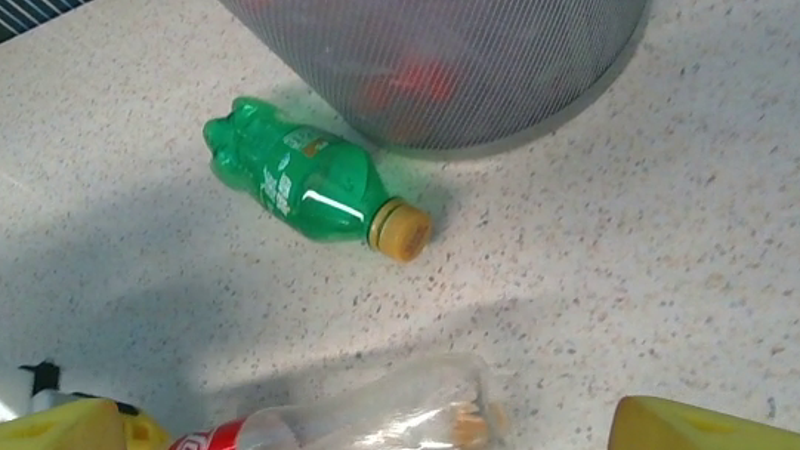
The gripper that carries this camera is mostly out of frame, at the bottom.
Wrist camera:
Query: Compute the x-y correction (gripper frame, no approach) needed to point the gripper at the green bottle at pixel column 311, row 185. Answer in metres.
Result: Left by 0.027 metres, down by 0.054 metres.
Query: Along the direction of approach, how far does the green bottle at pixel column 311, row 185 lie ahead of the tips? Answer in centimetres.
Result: 22.0 centimetres.
